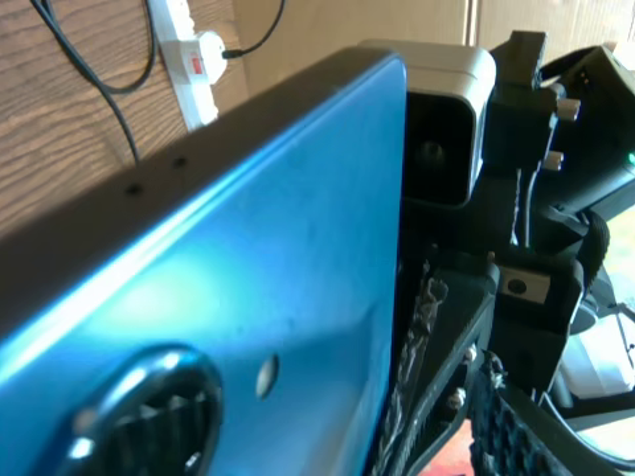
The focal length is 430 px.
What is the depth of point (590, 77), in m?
0.171
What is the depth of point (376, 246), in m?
0.081
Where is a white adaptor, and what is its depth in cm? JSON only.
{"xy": [192, 50], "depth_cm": 47.0}
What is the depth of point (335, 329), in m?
0.072
